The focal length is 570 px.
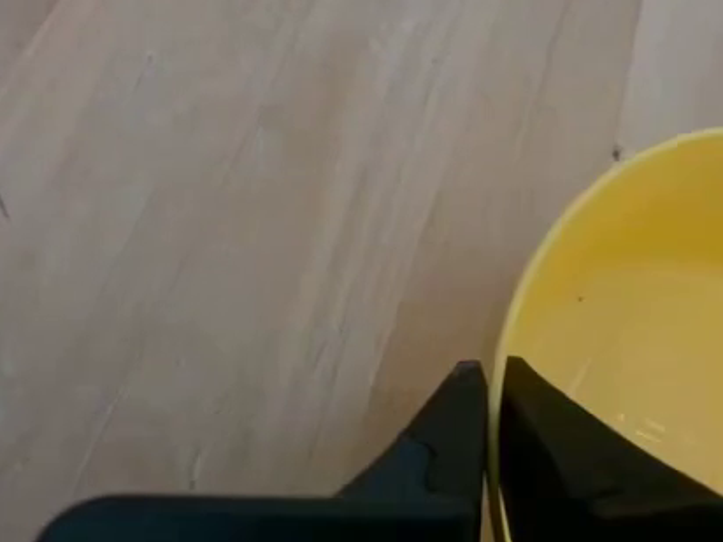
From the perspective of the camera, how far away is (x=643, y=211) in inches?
4.77

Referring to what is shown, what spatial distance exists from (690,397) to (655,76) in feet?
0.345

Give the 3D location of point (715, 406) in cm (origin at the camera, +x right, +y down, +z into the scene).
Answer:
(8.9, 3.4, 13.2)

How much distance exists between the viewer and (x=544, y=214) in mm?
149

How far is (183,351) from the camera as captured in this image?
0.118 metres

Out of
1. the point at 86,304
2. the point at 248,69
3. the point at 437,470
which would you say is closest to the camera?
the point at 437,470

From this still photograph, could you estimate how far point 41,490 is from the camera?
0.346ft

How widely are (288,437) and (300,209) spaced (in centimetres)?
5.0

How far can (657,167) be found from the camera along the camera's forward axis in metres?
0.111

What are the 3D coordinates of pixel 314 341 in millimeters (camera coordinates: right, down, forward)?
(-10, 15, 125)

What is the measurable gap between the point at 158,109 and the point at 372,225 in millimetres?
53

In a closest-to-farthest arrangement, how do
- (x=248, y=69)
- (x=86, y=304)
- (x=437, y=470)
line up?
(x=437, y=470)
(x=86, y=304)
(x=248, y=69)

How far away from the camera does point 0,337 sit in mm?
111

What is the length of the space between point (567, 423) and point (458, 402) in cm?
1.6

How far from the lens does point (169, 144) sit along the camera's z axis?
0.423 ft

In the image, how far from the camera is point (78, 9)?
132 millimetres

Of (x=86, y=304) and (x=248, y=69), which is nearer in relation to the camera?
(x=86, y=304)

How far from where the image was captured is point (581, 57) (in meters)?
0.169

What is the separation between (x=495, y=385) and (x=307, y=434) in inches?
1.80

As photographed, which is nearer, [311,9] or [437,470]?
[437,470]

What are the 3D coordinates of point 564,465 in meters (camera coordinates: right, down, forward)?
(0.023, 0.022, 0.063)

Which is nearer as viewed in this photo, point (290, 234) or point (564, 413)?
point (564, 413)

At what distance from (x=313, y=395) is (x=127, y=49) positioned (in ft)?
0.283
